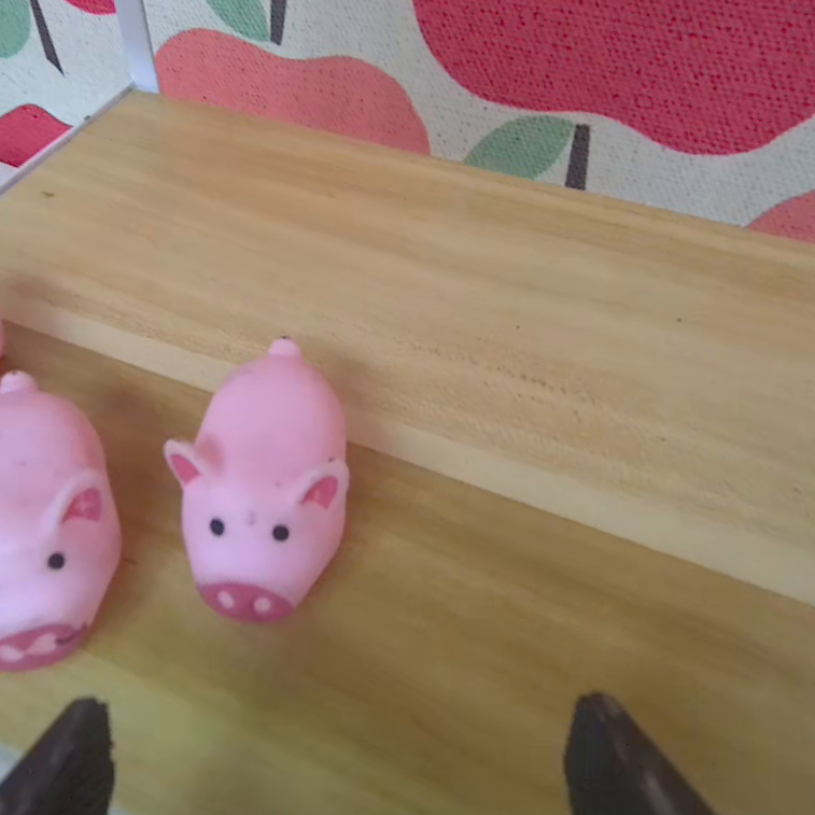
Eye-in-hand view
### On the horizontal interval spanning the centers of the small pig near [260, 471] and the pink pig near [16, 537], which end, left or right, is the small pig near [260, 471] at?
right

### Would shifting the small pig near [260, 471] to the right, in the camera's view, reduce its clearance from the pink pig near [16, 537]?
no

